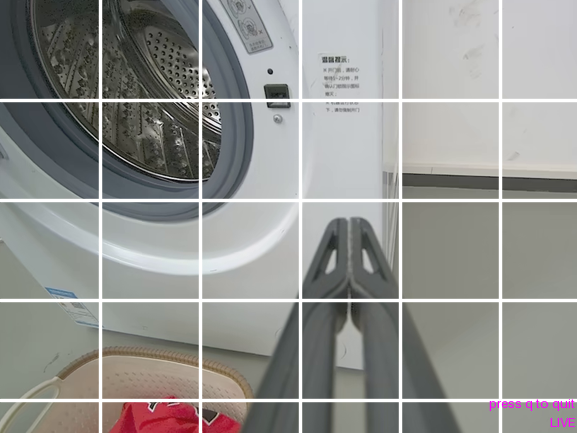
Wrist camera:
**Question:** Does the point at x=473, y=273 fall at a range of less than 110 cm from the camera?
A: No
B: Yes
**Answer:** B

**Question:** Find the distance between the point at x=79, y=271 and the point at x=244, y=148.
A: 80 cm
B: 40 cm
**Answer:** B

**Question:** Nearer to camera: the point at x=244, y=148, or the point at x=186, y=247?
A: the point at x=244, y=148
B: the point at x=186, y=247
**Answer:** A

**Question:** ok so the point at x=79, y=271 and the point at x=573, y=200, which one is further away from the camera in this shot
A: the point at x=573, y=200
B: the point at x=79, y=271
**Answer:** A

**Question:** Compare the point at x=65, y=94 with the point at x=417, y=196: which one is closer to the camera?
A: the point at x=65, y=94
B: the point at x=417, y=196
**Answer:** A

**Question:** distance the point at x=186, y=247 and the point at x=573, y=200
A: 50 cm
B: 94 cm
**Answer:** B

